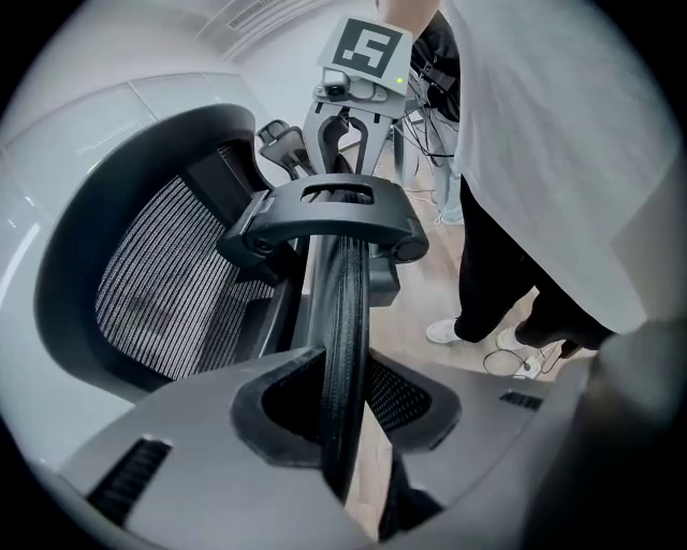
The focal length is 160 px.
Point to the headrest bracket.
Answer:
[332, 210]

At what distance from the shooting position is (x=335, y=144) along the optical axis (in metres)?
0.202

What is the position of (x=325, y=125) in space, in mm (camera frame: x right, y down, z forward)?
(-23, -187, 163)

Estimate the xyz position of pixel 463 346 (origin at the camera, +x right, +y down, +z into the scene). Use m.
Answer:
(0.570, 0.354, 0.634)

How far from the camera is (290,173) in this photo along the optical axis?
60.80 inches

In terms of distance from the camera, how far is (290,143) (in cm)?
120.9

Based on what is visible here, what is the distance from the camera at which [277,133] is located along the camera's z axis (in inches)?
42.54

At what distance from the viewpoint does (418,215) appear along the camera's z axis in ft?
3.931

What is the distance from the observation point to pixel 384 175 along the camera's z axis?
68.74 inches

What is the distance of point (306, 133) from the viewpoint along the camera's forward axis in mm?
167

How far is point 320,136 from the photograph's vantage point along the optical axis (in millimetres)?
170
